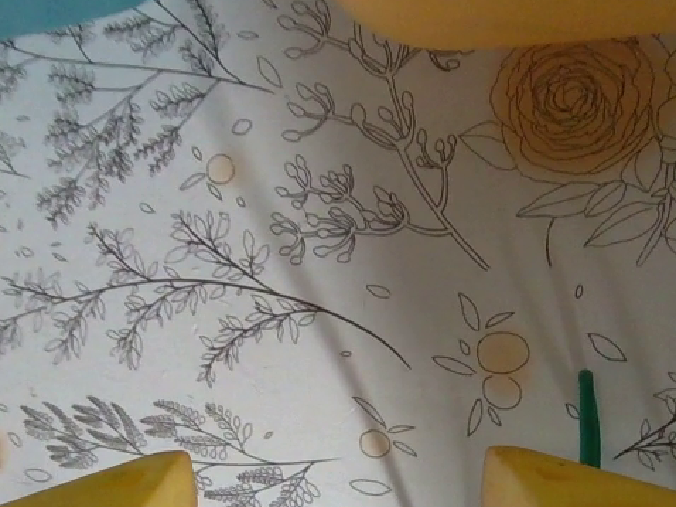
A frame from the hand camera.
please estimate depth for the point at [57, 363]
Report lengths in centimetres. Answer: 18.1
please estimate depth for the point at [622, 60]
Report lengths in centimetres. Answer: 13.1
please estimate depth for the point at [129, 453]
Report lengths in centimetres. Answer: 17.3
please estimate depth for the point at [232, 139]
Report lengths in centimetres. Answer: 16.1
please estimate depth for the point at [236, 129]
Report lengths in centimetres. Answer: 16.1
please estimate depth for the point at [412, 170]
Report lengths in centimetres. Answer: 14.6
